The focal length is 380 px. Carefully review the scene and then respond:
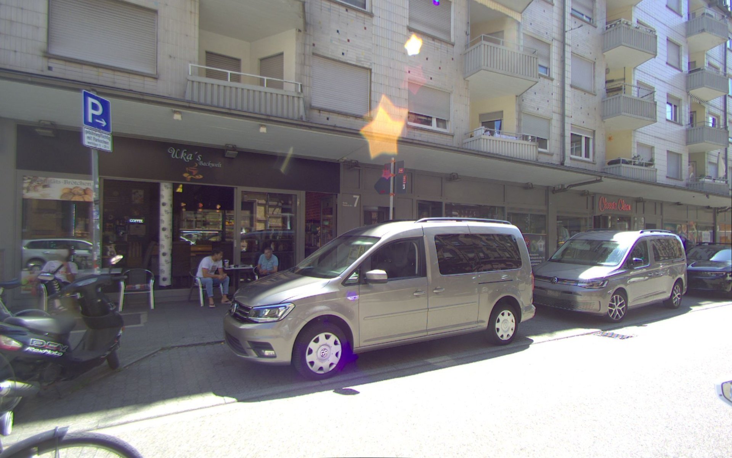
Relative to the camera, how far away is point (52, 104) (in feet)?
20.9

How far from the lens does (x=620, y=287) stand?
7582 millimetres

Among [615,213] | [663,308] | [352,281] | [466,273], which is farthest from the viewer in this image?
[615,213]

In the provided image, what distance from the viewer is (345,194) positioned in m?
10.4

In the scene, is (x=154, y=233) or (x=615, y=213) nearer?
(x=154, y=233)

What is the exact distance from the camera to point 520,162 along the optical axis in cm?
1128

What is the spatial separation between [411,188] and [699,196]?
19.9 meters

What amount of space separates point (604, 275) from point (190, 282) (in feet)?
30.7

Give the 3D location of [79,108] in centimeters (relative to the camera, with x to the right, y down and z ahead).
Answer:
(-513, -209, 666)

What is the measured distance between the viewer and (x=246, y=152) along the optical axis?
8.65 m

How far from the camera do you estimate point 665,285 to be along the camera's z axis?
8.91 m

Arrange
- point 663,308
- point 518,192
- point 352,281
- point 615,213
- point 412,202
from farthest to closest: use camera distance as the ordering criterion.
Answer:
1. point 615,213
2. point 518,192
3. point 412,202
4. point 663,308
5. point 352,281

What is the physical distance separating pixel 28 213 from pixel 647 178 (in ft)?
67.0

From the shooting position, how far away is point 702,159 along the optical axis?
2147cm

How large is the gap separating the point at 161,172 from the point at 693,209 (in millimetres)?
26972

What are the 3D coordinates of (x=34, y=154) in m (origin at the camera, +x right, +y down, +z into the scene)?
(-6.26, -1.38, 7.02)

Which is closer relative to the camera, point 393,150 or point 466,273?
point 466,273

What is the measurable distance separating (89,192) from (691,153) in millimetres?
28367

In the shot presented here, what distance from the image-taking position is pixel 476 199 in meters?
12.9

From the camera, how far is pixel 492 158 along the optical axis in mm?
10642

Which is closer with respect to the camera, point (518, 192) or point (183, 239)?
point (183, 239)

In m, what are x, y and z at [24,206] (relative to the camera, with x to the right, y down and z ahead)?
(-6.38, -0.45, 6.95)

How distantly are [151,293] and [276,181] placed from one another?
3617mm
